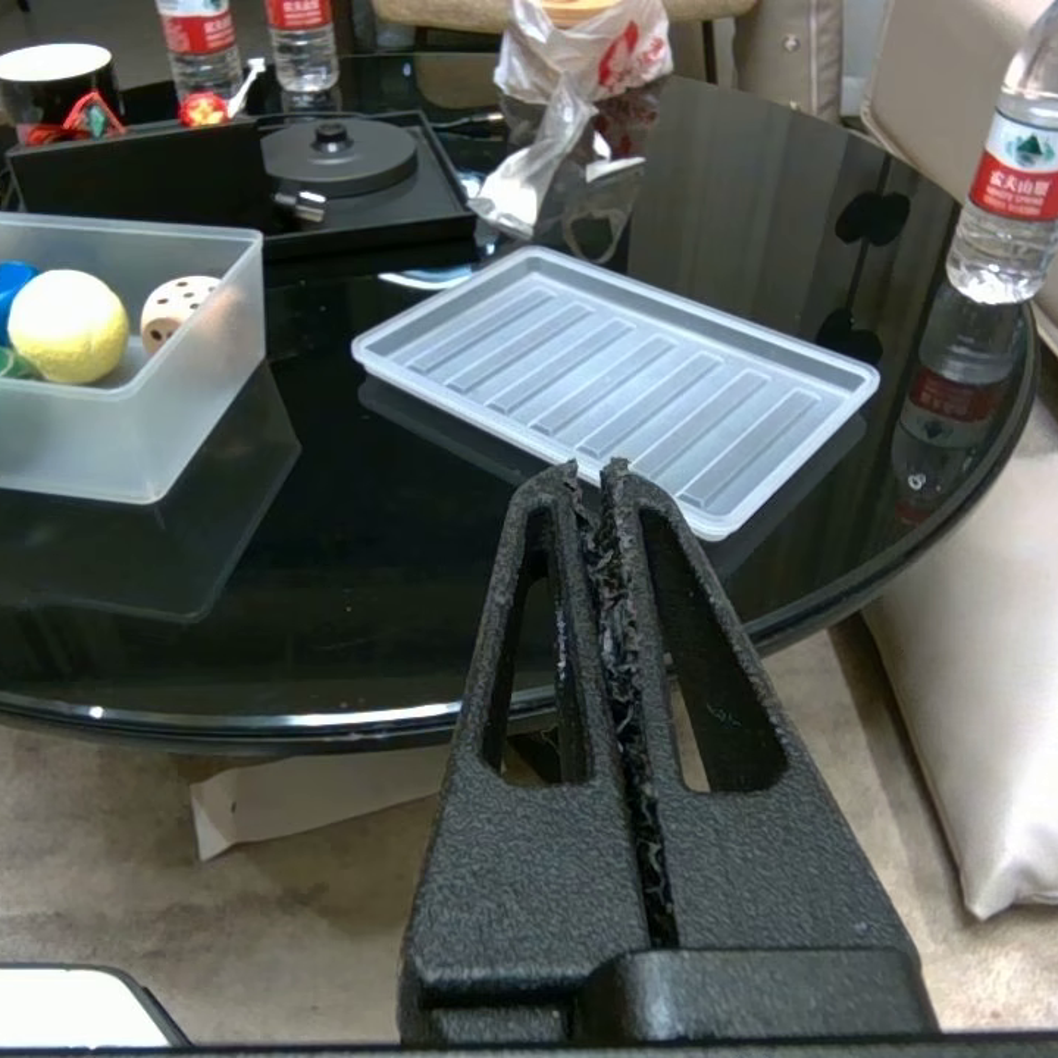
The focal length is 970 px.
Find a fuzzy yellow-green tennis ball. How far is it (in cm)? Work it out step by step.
Location: (66, 325)
Edges: (26, 283), (112, 369)
Size in pixels = sqrt((112 - 26)^2 + (369 - 283)^2) = 122 px
Actual size ≈ 6.4 cm
Distance = focal length * actual size / size in pixels = 970 * 6.4 / 122 = 50.9 cm
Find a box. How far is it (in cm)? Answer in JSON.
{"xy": [93, 443], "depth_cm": 45.4}
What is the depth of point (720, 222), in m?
0.732
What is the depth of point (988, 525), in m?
0.892
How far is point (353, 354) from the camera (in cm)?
59.6
